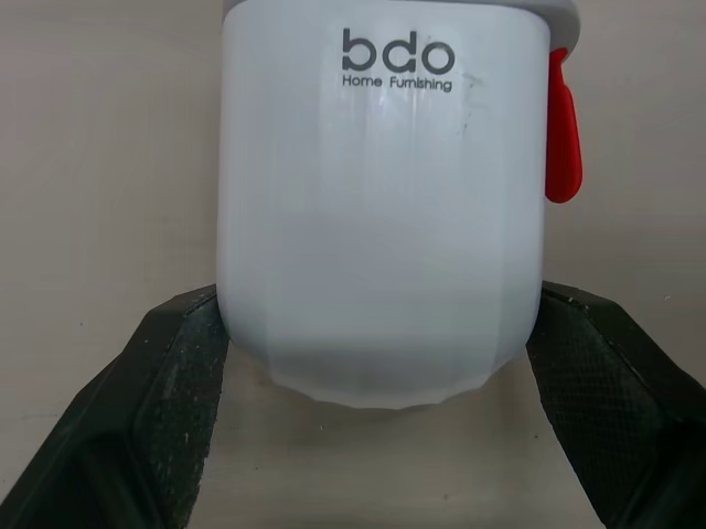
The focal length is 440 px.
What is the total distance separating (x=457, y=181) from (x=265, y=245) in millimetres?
34

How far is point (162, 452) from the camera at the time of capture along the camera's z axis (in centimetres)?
6.1

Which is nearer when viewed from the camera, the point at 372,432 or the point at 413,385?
the point at 413,385

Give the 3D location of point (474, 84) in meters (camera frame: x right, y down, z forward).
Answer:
(0.020, -0.030, 0.072)

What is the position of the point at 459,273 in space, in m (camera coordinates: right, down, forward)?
(0.017, 0.001, 0.071)

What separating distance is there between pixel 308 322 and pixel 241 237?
0.062ft

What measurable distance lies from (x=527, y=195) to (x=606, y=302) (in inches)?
0.90

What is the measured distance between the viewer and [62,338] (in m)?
0.110

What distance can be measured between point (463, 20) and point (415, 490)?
10.0cm

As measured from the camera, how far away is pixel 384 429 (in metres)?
0.102

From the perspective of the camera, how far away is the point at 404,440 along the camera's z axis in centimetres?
10.2

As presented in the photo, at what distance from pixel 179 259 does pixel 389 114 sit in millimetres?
68

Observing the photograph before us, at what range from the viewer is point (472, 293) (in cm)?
7.2

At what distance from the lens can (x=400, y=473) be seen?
0.336 ft

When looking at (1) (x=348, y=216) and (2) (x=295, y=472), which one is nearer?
(1) (x=348, y=216)

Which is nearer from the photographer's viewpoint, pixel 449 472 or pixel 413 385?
pixel 413 385

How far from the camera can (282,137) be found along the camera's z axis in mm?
72

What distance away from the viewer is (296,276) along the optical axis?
2.82 inches

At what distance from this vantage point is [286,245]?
72 millimetres

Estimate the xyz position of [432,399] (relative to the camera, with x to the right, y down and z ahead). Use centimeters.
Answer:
(1.4, 2.4, 7.7)

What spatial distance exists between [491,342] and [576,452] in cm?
2.6
